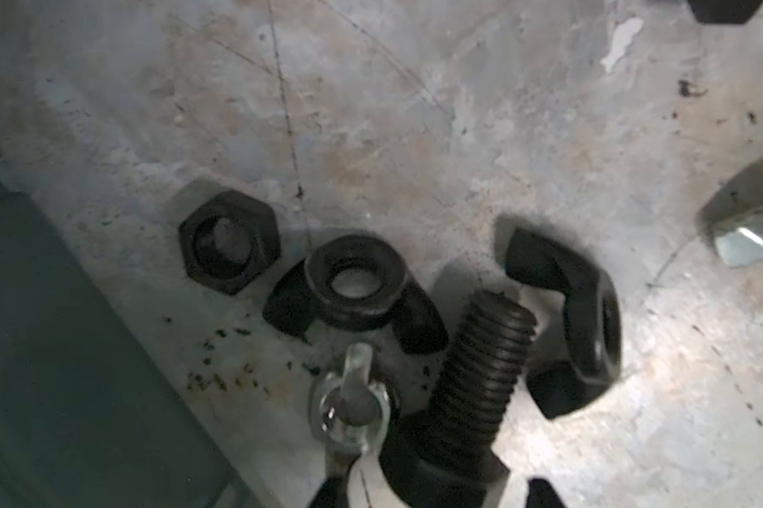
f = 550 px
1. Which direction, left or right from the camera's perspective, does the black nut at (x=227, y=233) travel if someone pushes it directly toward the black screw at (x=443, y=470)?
right
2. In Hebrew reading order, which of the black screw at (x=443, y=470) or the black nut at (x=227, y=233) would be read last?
the black nut
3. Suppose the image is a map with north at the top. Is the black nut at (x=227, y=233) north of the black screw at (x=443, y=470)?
yes
